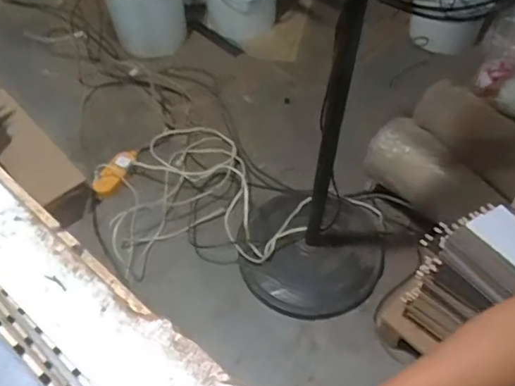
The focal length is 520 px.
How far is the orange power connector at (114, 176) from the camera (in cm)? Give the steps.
Edges: (135, 150), (95, 193)
True size ~ 18.1 cm
Size in pixels = sqrt((135 - 95)**2 + (193 - 150)**2) = 59 px
Distance = focal length * true size / size in pixels = 520 * 18.1 / 59 = 159.5 cm
